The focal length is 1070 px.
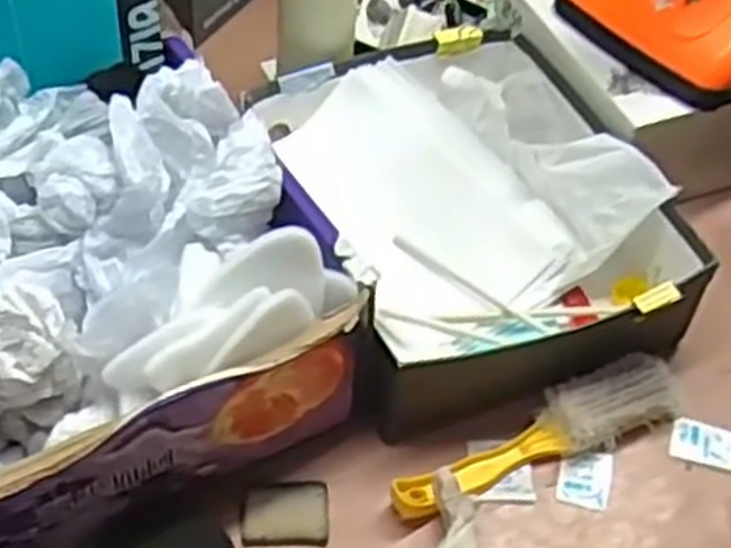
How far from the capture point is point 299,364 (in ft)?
2.261

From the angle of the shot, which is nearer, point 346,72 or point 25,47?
point 25,47

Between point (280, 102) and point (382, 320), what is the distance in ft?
0.709

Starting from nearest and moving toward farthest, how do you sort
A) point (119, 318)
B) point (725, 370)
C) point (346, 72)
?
point (119, 318), point (725, 370), point (346, 72)

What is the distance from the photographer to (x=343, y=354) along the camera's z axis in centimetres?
71.0

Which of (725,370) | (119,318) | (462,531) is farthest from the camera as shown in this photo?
(725,370)

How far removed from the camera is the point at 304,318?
66.3 centimetres

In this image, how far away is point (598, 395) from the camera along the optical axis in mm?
776

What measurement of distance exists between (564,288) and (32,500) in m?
0.435

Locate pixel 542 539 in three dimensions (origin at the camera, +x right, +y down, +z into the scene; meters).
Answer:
(0.120, 0.181, 0.739)

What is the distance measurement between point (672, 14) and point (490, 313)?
27.3 cm

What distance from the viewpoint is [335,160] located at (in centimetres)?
90.4

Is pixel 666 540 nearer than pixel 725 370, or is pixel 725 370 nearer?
pixel 666 540

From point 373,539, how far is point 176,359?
0.208 meters

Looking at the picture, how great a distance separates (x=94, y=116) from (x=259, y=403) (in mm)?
222

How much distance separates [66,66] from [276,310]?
253 mm

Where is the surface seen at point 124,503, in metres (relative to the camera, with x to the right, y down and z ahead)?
(-0.156, 0.148, 0.682)

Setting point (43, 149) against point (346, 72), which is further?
point (346, 72)

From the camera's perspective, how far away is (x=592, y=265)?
2.746 ft

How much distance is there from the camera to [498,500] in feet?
2.479

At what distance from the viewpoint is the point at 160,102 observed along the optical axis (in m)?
0.690

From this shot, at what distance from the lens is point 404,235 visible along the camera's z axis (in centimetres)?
88.6

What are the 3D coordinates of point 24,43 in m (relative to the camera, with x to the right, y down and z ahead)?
(-0.234, -0.158, 0.725)
